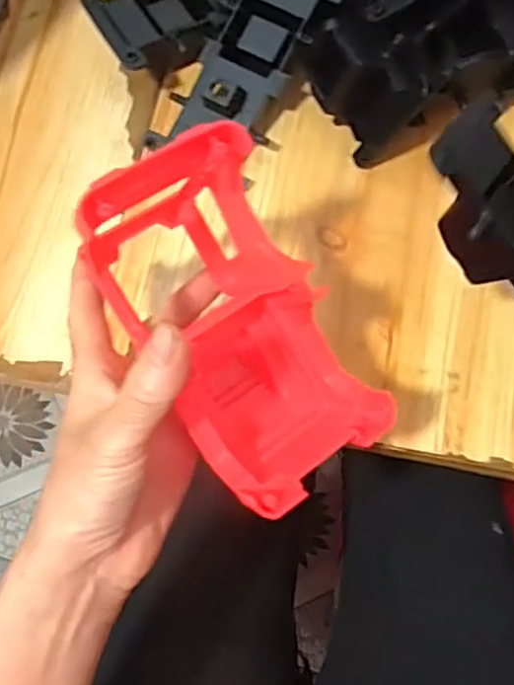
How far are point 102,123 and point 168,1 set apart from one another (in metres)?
0.094

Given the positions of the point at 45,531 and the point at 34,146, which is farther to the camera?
the point at 34,146

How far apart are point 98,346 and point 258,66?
23.0 cm

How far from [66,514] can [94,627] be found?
55mm

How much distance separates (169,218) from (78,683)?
0.219 meters

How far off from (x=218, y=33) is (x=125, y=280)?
0.572 feet

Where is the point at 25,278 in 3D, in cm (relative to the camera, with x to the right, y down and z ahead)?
(-14.5, -4.0, 41.1)

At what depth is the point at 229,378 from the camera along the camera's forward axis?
0.350m

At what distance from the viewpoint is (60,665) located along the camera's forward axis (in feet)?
0.927

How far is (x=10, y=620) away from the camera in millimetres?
273

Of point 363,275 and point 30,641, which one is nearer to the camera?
point 30,641

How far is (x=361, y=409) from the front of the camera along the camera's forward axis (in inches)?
12.34

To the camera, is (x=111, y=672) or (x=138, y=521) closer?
(x=138, y=521)

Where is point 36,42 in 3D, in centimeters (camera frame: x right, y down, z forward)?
(-15.9, -21.6, 47.1)

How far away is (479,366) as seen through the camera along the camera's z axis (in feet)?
1.287

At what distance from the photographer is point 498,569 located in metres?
0.454

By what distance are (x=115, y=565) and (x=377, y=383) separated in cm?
18.0

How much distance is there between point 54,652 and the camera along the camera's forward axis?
0.921ft

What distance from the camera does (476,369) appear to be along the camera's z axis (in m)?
0.392

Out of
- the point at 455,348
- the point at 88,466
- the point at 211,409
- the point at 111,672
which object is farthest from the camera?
the point at 111,672

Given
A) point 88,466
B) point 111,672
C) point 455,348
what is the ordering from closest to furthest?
point 88,466, point 455,348, point 111,672

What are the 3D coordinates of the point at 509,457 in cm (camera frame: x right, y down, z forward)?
(13.9, 6.3, 37.5)

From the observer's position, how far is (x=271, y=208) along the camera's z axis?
427 mm
